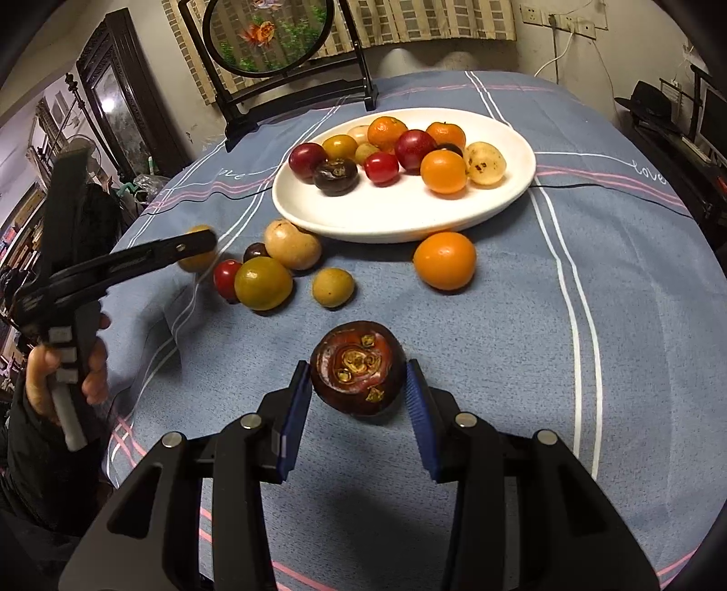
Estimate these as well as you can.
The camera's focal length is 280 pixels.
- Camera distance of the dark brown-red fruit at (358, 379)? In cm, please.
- 11 cm
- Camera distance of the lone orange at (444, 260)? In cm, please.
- 15 cm
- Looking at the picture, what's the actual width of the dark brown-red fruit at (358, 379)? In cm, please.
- 4 cm
